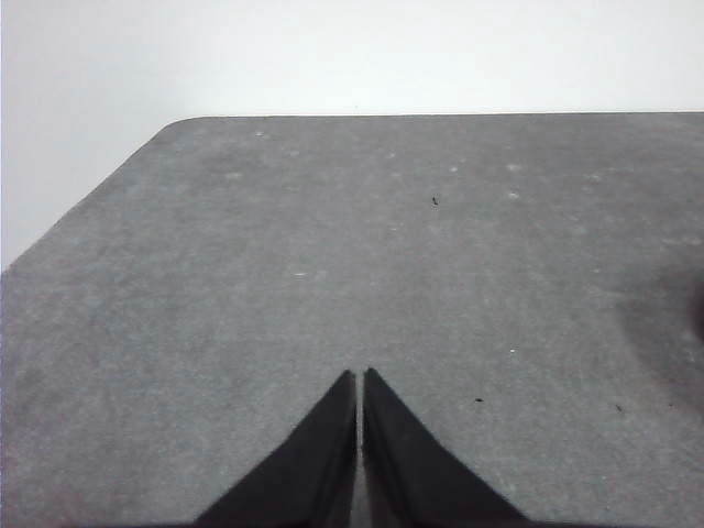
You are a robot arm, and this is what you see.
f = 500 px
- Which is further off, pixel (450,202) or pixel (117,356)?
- Pixel (450,202) is deeper.
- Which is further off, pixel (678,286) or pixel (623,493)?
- Pixel (678,286) is deeper.
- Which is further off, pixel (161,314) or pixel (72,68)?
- Pixel (72,68) is deeper.
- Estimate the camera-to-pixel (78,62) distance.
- 0.658m or so.
